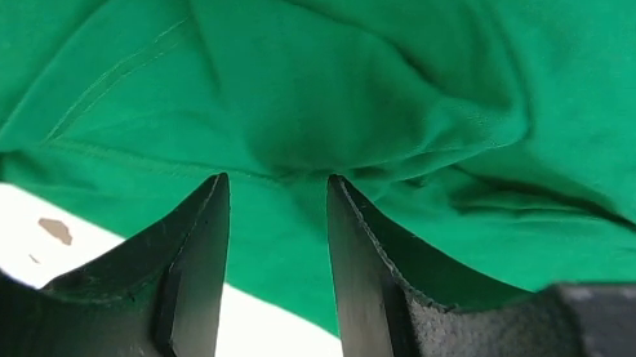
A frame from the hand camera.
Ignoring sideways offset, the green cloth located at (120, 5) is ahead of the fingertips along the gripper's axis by 4.0 cm.
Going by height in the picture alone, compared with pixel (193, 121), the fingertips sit lower.
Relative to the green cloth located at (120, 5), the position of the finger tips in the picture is lower.
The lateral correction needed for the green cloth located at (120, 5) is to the left.
